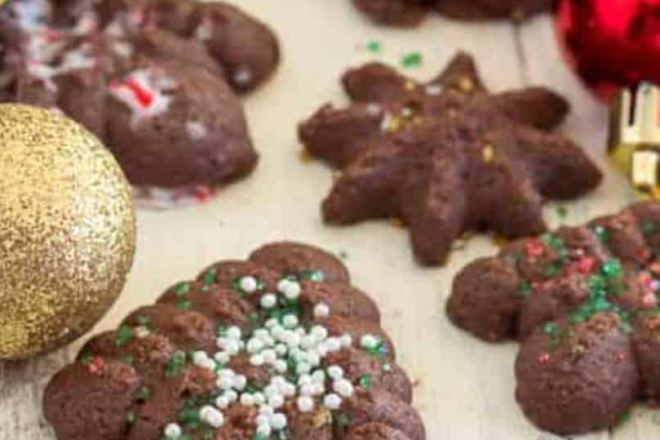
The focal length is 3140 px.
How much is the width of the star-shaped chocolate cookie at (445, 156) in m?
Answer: 0.040 m
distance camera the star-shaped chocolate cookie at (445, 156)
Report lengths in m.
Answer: 0.420 m
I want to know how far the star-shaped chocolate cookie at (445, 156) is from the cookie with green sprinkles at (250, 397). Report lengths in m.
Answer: 0.052 m
